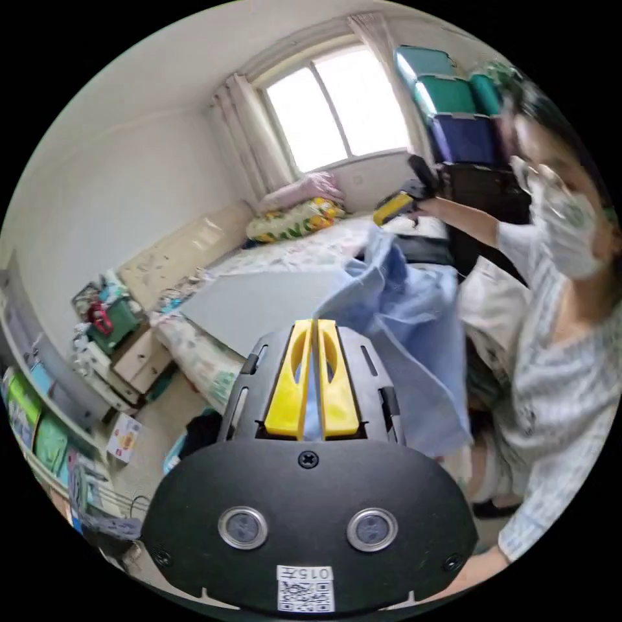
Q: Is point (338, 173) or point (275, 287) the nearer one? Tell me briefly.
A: Point (275, 287) is in front.
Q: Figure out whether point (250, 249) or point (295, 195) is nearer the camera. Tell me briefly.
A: point (295, 195)
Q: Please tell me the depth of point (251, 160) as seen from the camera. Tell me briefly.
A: Looks like 2.24 metres.
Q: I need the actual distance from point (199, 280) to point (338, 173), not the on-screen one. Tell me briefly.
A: Around 2.37 metres.
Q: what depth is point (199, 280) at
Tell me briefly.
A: Point (199, 280) sits about 1.98 metres away.
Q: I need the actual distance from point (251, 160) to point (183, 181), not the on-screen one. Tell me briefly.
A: That's roughly 1.18 metres.
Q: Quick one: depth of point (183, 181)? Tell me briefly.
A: 1.98 metres from the camera.
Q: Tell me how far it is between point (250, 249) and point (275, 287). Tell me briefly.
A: ~1.87 metres
